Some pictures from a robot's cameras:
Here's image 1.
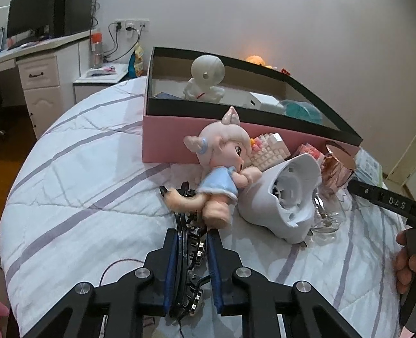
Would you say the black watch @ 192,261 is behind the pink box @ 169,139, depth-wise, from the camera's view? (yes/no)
No.

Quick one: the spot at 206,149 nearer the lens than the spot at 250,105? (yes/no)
Yes.

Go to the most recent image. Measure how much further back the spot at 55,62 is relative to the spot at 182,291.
58.6 cm.

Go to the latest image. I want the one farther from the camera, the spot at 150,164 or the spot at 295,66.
The spot at 295,66.

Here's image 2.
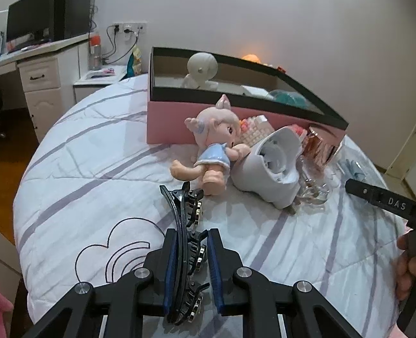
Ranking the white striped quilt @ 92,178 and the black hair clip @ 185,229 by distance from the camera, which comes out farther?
The white striped quilt.

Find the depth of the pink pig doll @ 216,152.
14.3 cm.

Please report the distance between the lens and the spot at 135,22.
103.0 cm.

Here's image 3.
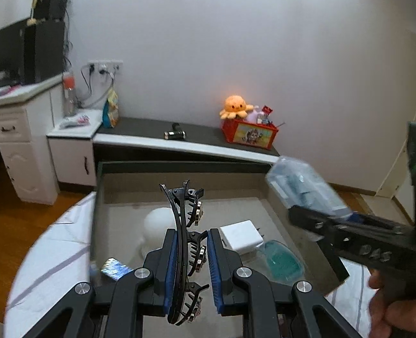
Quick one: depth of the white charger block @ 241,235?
23.8 cm.

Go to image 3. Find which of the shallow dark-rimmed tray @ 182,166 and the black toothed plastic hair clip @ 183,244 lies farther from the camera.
The shallow dark-rimmed tray.

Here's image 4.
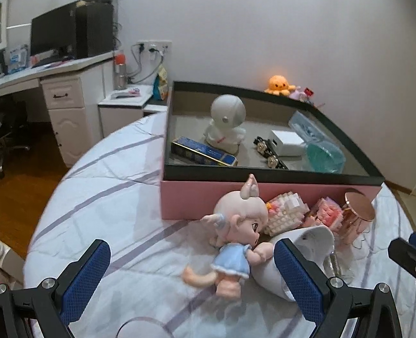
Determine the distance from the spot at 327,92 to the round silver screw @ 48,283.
171.4 cm.

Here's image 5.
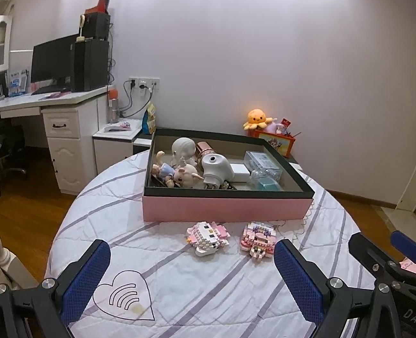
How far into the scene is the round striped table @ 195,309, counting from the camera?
16.4 cm.

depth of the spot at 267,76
134.9 cm.

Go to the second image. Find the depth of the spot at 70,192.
12.2 cm.

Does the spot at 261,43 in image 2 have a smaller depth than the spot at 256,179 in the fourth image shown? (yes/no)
No.

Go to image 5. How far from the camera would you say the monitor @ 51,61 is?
103.8 cm.

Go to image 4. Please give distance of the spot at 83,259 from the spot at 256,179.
12.9 cm.

